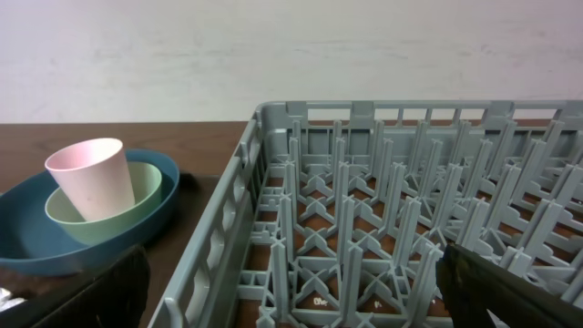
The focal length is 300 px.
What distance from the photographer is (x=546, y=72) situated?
1.687 ft

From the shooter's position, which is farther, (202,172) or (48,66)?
(48,66)

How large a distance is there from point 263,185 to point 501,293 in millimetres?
333

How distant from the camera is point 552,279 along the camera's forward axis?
259mm

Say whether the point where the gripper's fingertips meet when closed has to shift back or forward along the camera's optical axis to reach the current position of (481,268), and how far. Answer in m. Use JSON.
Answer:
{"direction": "back", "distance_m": 0.020}

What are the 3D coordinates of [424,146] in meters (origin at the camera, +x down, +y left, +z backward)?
(-0.022, -0.183, -0.399)

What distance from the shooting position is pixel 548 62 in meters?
0.51

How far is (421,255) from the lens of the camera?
0.29 metres

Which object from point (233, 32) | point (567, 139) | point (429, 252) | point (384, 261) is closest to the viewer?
point (429, 252)

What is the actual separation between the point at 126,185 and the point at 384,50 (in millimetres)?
461

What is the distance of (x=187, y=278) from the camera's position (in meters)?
0.17

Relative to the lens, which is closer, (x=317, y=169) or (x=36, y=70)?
(x=317, y=169)

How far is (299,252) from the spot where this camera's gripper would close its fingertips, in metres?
0.21

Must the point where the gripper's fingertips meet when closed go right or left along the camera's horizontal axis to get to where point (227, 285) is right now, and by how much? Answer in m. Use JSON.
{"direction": "left", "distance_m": 0.050}

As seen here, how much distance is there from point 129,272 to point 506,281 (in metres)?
0.10

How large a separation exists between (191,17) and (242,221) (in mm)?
415

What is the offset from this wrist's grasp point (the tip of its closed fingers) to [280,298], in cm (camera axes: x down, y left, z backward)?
(7.1, 0.7, -13.4)

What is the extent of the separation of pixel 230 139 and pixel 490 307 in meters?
0.51

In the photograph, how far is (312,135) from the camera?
1.422 ft

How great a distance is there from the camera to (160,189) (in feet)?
1.14

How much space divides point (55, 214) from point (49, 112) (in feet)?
1.57

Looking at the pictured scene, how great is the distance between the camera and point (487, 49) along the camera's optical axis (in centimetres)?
50.5

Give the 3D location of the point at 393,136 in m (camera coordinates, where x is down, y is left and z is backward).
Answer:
(-0.036, -0.143, -0.405)

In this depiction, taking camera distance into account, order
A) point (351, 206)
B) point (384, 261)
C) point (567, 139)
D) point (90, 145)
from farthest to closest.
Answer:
point (567, 139)
point (90, 145)
point (384, 261)
point (351, 206)

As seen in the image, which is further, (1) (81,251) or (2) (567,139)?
(2) (567,139)

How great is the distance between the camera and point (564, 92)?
0.53 metres

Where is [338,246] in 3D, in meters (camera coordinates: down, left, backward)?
(0.078, -0.046, -0.277)
